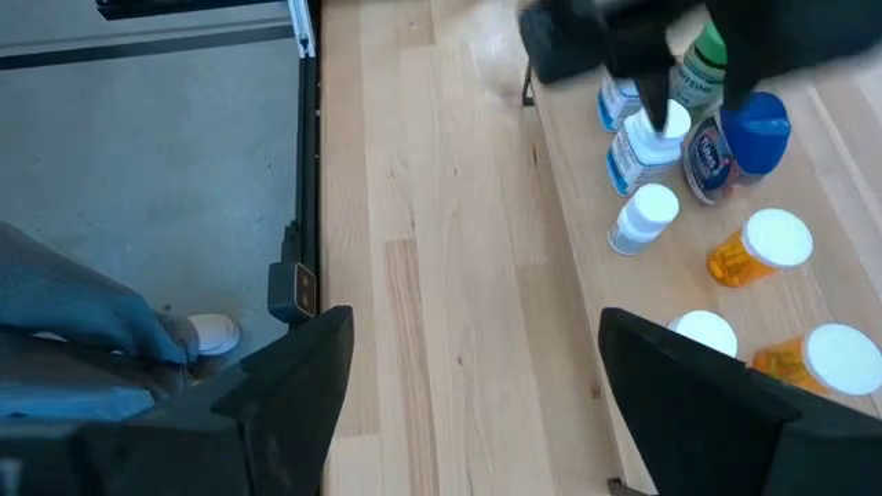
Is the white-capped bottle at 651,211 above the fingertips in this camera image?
Yes.
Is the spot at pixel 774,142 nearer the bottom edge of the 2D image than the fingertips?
No.
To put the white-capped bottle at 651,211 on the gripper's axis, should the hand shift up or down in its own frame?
Shift down.
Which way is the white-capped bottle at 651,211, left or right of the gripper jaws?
Going by the photo, right.
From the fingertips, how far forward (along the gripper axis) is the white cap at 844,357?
0.150 m or so.
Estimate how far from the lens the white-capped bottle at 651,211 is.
Close to 0.334 m.
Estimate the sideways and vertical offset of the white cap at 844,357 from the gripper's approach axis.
You'd move 0.255 m right and 0.114 m down.
